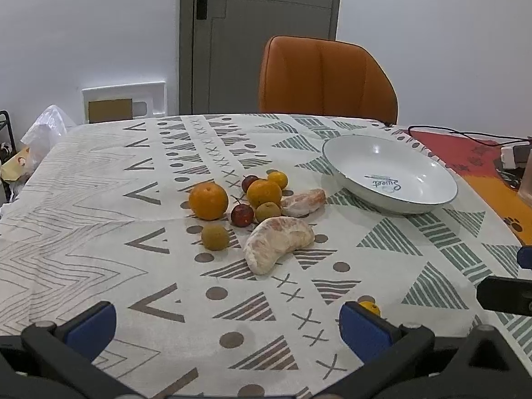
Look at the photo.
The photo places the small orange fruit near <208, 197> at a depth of 14.0 inches.
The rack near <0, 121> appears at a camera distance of 61.0 inches.
